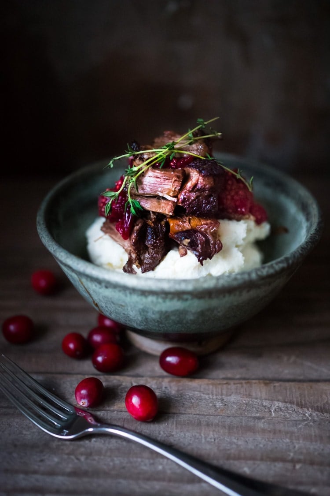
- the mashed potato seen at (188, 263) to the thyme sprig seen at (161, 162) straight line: 5cm.
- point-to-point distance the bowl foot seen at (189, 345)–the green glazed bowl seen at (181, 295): 7cm.
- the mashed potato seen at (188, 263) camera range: 35cm.
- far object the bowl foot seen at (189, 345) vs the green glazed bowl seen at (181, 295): The bowl foot.
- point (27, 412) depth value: 34cm.
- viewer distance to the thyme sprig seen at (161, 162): 36cm.
